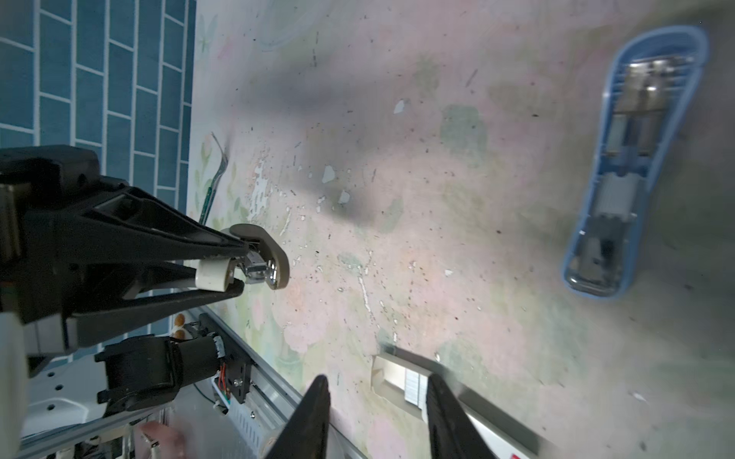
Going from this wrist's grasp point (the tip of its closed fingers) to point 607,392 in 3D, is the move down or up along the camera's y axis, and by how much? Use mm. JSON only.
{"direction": "down", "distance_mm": 26}

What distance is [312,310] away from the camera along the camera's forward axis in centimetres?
29.8

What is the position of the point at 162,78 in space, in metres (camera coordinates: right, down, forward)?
(-0.464, -0.334, 0.570)

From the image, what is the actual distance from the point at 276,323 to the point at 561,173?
340 millimetres

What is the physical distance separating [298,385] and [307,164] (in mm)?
250

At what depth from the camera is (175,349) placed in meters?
0.39

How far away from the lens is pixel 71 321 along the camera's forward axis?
0.11m

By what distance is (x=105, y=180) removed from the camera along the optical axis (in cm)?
13.9

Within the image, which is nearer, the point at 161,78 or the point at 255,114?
the point at 255,114

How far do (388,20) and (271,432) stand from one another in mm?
468

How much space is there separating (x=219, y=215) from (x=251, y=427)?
0.33m

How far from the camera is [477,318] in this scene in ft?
0.60

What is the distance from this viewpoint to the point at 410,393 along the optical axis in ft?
0.70

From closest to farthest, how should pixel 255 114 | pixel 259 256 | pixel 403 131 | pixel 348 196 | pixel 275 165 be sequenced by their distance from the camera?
1. pixel 259 256
2. pixel 403 131
3. pixel 348 196
4. pixel 275 165
5. pixel 255 114

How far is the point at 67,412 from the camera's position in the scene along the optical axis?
0.27 m

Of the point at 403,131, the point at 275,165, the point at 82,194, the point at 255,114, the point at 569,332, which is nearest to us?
the point at 82,194

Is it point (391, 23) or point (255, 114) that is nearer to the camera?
point (391, 23)

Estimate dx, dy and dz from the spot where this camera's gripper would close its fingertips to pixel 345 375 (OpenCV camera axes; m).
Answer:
(-0.027, 0.079, 0.171)

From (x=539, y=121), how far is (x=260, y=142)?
0.35 meters

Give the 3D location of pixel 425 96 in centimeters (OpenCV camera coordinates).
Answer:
(4.2, -10.8, 20.8)

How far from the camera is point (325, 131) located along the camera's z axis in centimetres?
28.5

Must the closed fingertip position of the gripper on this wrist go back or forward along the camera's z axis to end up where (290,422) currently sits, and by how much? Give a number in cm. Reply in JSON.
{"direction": "back", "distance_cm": 2.1}

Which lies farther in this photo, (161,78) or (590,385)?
(161,78)

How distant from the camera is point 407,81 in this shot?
21.8 cm

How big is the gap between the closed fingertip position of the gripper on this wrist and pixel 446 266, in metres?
0.12

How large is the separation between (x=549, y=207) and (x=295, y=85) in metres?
0.31

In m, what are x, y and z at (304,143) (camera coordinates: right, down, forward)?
(-0.082, -0.108, 0.309)
